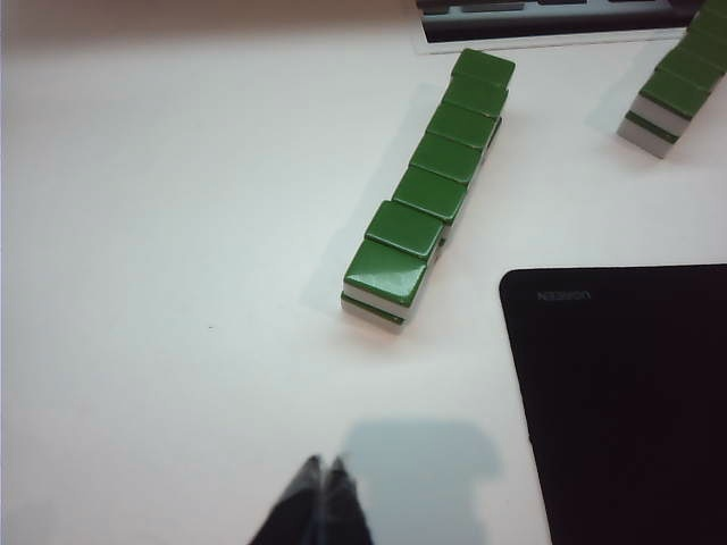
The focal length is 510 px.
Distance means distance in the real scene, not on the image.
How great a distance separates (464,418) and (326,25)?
381 mm

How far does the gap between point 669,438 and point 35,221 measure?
441 mm

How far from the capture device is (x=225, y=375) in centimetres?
31.9

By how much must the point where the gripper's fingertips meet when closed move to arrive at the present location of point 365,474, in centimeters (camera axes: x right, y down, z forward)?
(0.5, 7.6, 19.9)

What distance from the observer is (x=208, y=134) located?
0.417 metres

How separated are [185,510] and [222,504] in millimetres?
19

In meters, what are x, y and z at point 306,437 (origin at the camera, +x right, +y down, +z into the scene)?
(-0.039, 0.096, 0.302)

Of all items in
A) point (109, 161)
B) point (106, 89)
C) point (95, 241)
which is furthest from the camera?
point (106, 89)

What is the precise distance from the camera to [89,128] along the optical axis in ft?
1.361

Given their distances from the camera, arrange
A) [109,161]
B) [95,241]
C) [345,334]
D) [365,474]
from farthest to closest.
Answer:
[109,161], [95,241], [345,334], [365,474]

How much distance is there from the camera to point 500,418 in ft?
1.024

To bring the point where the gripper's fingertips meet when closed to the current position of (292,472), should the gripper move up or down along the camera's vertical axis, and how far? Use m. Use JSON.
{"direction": "down", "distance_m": 0.075}

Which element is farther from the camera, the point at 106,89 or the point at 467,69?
the point at 106,89

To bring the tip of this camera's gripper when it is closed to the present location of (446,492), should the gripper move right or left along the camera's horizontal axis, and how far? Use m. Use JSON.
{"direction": "right", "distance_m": 0.051}

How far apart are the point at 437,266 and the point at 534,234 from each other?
0.257 feet

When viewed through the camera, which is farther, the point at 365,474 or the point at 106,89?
the point at 106,89

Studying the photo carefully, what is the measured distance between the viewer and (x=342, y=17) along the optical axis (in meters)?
0.497

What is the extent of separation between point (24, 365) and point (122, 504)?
11.0cm

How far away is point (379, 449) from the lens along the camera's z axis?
0.301m

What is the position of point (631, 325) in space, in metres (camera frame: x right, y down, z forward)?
(0.170, 0.034, 0.342)

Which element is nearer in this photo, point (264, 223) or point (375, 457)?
point (375, 457)

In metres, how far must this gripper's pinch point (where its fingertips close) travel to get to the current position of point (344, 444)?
0.216

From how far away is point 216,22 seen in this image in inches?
19.13

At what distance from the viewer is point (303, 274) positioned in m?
0.356

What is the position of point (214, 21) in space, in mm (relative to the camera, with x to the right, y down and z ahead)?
(-149, -238, 487)

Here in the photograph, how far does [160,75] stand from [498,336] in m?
0.357

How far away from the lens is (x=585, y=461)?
298 mm
